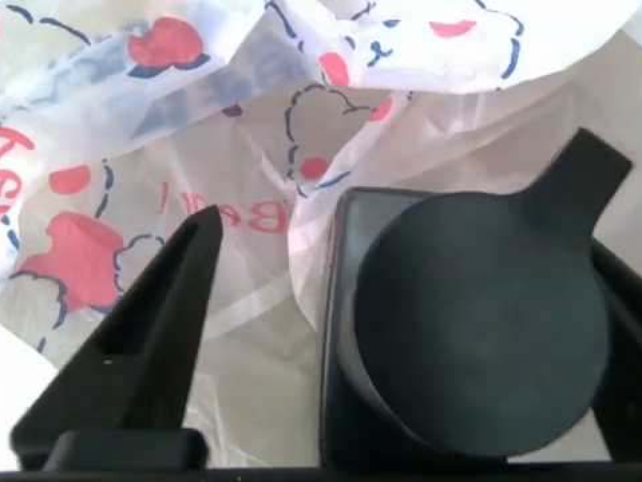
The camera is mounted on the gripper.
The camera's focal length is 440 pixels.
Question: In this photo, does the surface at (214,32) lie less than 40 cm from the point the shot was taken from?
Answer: yes

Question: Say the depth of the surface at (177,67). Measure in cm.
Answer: 16.3 cm

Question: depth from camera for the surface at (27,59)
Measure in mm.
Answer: 155 mm

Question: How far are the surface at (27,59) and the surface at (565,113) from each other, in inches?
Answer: 8.9 in

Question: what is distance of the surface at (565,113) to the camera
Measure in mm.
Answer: 202 mm

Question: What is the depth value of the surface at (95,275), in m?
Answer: 0.175 m

